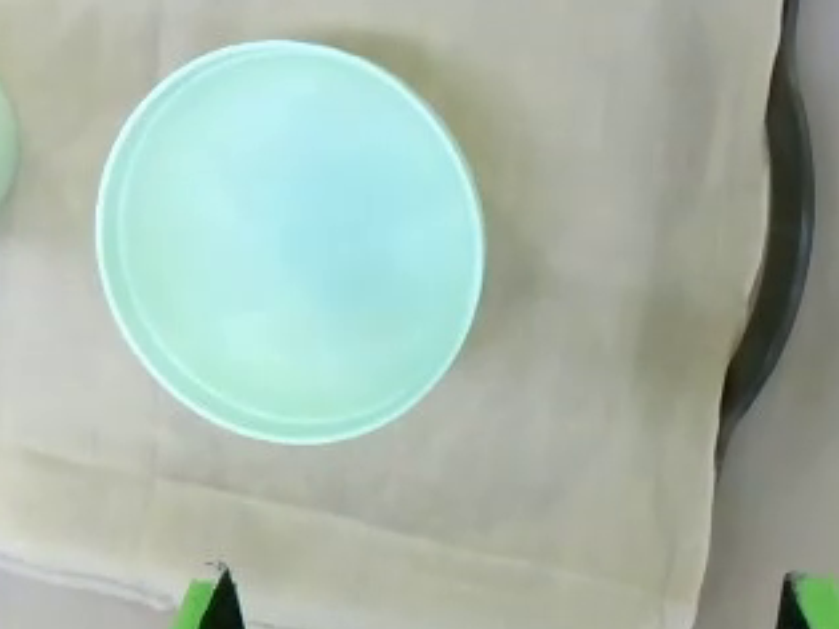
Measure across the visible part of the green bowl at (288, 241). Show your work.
Physical size ≈ 11.4 cm
Edge pixels: (290, 41), (290, 443)
Size in pixels = 443 − 41 = 402 px
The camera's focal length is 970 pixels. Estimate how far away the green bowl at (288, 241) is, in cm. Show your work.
Depth = focal length × physical size ÷ size in pixels = 970 × 11.4 ÷ 402 = 27.5 cm
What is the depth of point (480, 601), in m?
0.326
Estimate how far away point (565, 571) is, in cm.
32.3
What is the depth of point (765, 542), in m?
0.332
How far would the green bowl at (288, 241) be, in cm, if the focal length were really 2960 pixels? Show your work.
Depth = focal length × physical size ÷ size in pixels = 2960 × 11.4 ÷ 402 = 83.9 cm
